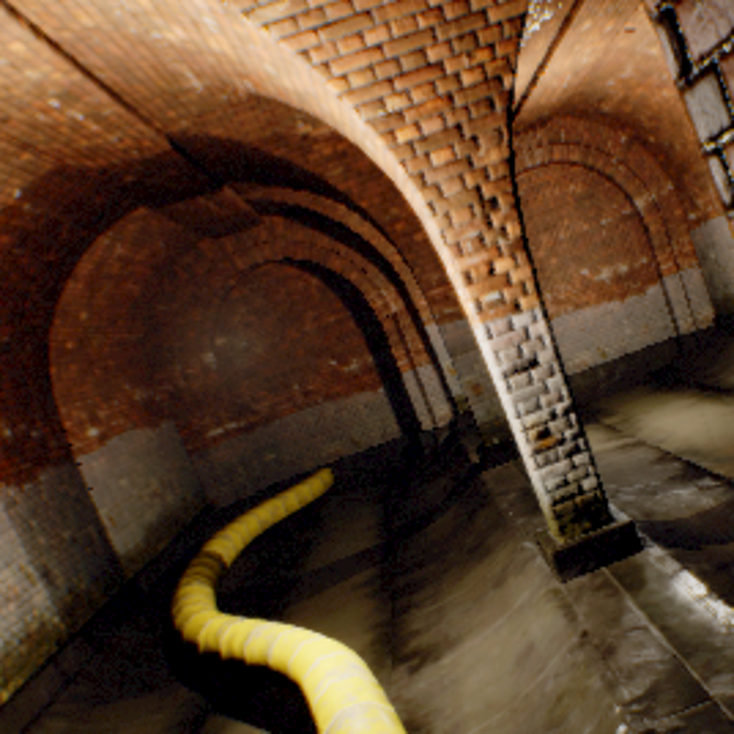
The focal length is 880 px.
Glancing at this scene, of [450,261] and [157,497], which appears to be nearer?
[450,261]

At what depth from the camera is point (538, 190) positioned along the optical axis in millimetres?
15738

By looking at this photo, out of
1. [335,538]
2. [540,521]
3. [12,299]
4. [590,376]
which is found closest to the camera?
[540,521]

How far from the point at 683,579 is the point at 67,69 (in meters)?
5.19

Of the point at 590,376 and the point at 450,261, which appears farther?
the point at 590,376

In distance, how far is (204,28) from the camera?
18.7 ft

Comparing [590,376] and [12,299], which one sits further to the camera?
[590,376]

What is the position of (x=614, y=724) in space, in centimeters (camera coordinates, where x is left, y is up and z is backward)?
(-113, -163, -370)

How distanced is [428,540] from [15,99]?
5.54 metres

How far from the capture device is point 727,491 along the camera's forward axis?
7279mm

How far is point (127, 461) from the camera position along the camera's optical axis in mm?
12772

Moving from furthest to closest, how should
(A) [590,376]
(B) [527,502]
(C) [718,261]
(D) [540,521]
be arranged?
1. (A) [590,376]
2. (C) [718,261]
3. (B) [527,502]
4. (D) [540,521]

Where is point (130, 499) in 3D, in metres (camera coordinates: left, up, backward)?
(3.00, -1.84, -12.26)

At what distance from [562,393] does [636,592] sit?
1.44m

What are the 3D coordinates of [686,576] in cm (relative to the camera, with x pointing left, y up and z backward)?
(-194, -127, -495)

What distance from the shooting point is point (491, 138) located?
5.56 meters

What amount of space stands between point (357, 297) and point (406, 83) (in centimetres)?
1085

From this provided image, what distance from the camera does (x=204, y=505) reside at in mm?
15458

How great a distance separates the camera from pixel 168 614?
10.4 m

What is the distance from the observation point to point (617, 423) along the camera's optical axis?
12.9 metres

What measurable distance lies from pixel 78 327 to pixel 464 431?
19.5 feet

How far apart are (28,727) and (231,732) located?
1769 mm

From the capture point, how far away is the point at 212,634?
7229 mm
